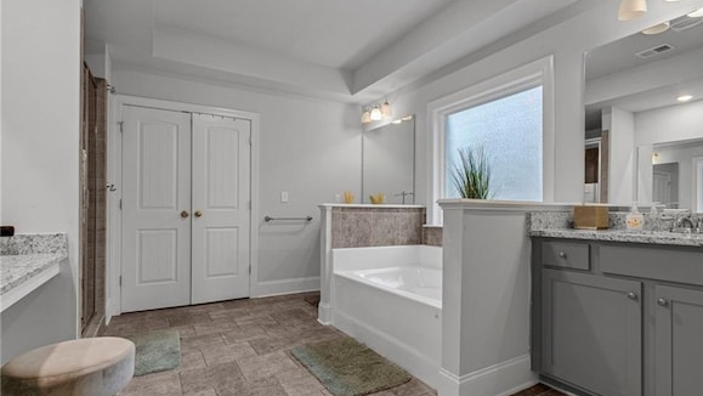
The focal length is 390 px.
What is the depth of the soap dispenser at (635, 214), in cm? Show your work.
Endpoints: (634, 201), (634, 230)
Physical size ≈ 16.3 cm
Size in pixels = 230 - 201 = 29 px
Depth = focal length · physical size / size in pixels = 390 · 16.3 / 29 = 219.2 cm
